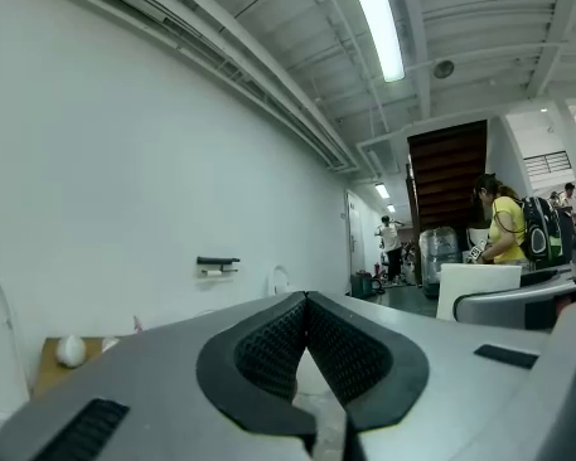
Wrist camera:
Prompt: Can you tell how far the spot at <323, 213> is from the camera?
Response: 2.83 meters.

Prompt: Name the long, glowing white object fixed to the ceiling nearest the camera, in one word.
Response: Light

Prompt: the black wall holder at <218, 262> further from lens than the spot at <308, 223>
Yes or no?
Response: No.

Prompt: Hey, which is nearer the camera, the spot at <170, 120> or the spot at <385, 289>?
Response: The spot at <170, 120>.

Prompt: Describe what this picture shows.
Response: A wide-angle view from behind a dark gripper shows a grey table in a white-walled indoor space, with people, a brown staircase and ceiling lights in the background.

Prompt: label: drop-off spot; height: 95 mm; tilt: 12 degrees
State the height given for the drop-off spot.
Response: The height given for the drop-off spot is 95 mm.

Prompt: From the camera's viewpoint, is the spot at <405, 182> closer in than the spot at <431, 171>? Yes or no?
Response: No.

